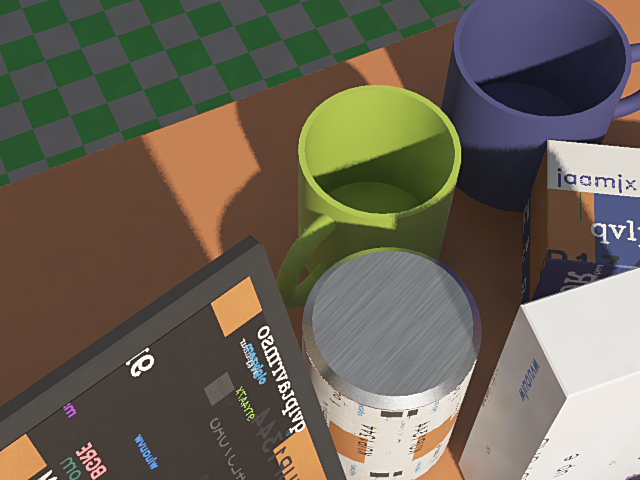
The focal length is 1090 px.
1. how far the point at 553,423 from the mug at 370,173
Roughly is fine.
0.24 meters.
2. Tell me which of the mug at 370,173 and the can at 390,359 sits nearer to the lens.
The can.
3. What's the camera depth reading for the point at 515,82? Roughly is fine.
0.64 meters.
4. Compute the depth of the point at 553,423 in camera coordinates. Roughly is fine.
0.38 meters.
